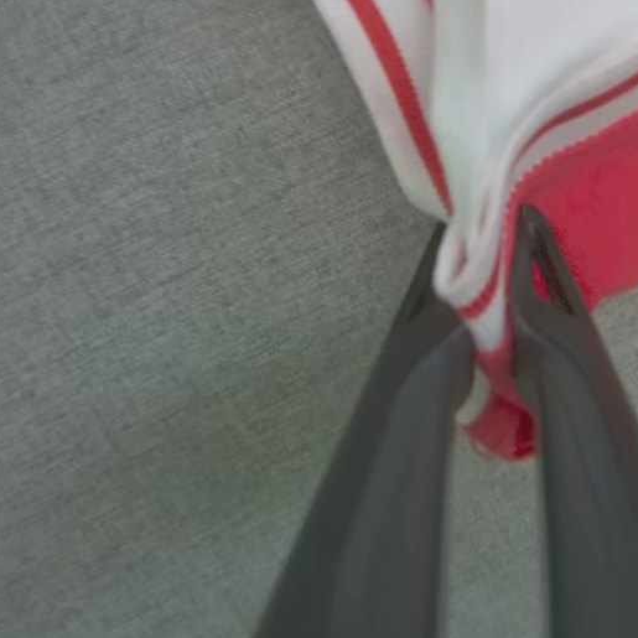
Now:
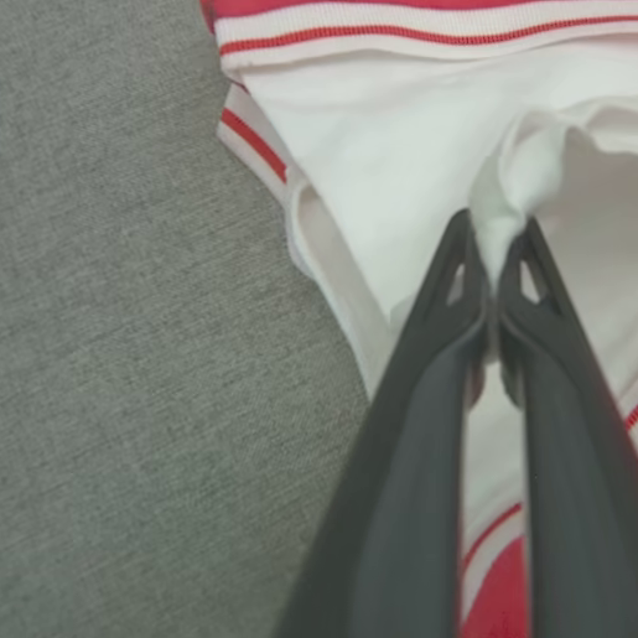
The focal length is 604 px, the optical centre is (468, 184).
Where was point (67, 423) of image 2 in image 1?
[147, 380]
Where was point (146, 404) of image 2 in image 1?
[245, 357]
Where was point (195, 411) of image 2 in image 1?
[305, 365]
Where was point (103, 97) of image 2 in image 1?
out of view
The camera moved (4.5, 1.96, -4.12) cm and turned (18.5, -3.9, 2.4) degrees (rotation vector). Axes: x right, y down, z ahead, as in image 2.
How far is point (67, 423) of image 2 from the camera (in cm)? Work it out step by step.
Match in image 1: (147, 380)
Lens distortion: too large to triangulate
Depth ≈ 14.7 cm
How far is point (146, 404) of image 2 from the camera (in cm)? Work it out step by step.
Match in image 1: (245, 357)
Lens distortion: small
With the camera's turn undone = (245, 357) rotated by (-18.5, 3.9, -2.4) degrees = (271, 601)
Disparity in y = 601 - 404 = 197 px
Pixels from centre = 601 - 184 = 417 px
Depth = (focal length · move down - pixels from centre · move ahead) / disparity = (604 · 1.96 - 417 · (-4.12)) / 197 = (1183.84 - (-1718.04)) / 197 = 2901.88 / 197 = 14.7 cm
